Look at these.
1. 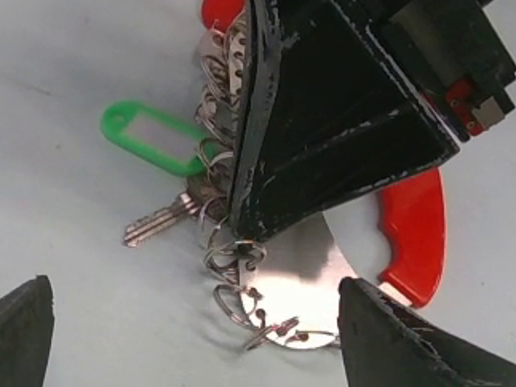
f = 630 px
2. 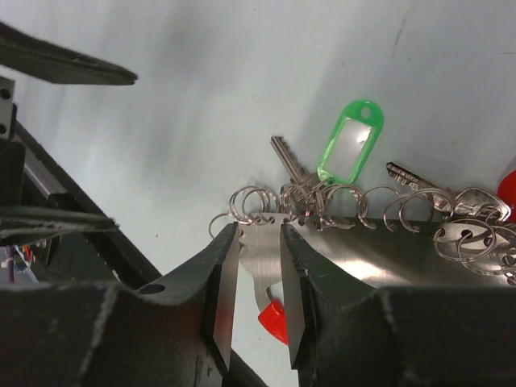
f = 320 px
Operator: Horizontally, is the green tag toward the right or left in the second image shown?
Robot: right
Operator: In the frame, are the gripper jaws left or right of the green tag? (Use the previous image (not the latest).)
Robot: right
